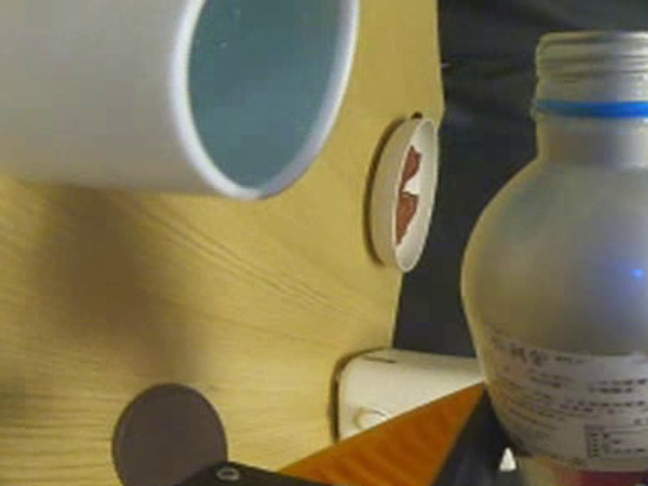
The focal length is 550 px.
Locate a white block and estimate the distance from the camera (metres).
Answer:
[406, 389], 0.506 metres

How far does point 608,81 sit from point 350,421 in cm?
47.3

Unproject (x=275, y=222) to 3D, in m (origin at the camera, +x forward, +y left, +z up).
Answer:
(0.337, 0.030, 0.013)

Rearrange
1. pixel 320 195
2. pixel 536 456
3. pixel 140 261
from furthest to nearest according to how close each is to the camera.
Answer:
pixel 320 195, pixel 140 261, pixel 536 456

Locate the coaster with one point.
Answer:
(404, 192)

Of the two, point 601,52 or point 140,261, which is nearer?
point 601,52

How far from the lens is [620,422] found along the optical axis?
0.091 metres

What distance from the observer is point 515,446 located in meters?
0.122

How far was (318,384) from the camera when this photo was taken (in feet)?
1.565

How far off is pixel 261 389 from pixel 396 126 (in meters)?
0.401

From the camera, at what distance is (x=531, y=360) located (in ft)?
0.315

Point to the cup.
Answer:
(137, 58)

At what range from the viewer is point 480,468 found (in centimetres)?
11.7

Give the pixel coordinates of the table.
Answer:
(21, 310)

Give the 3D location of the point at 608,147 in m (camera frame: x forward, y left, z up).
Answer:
(0.084, -0.048, 0.019)

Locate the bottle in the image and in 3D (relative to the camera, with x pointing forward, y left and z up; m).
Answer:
(615, 276), at (0.081, -0.047, -0.007)

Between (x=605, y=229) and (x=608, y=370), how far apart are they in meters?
0.030

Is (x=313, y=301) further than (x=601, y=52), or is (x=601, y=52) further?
(x=313, y=301)

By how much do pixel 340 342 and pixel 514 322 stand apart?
45.0cm

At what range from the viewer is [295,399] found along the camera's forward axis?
16.37 inches

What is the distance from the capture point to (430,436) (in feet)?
0.394

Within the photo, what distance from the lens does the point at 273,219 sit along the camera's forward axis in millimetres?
333
